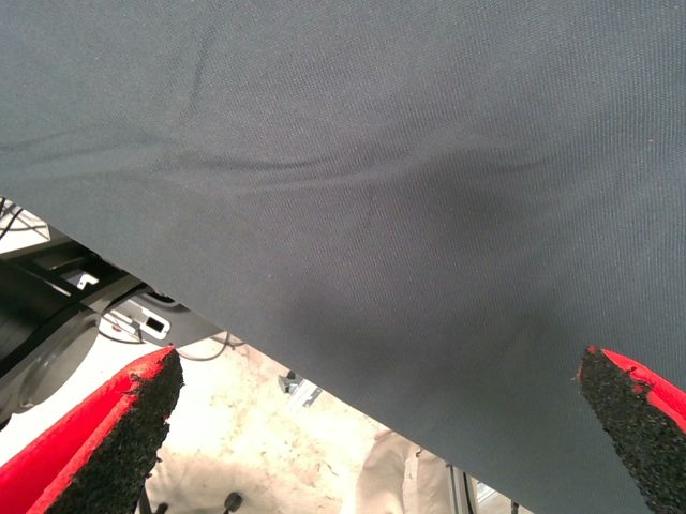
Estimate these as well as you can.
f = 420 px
### How much more distant from the viewpoint is pixel 446,88 than pixel 94,439, in m?
0.070 meters.

### Camera distance of pixel 399,413, in m?
0.201 meters.

### Pixel 555,269 and pixel 219,435: which is further from the camera?
Pixel 219,435.

### nearer the camera? pixel 254,443 or pixel 584,26
Pixel 584,26.

### How far is pixel 555,269 from pixel 94,439, in m?
0.156 meters.

### Give the 3D distance separating pixel 254,443 and pixel 219,435. (Unit: m)
0.140 meters.

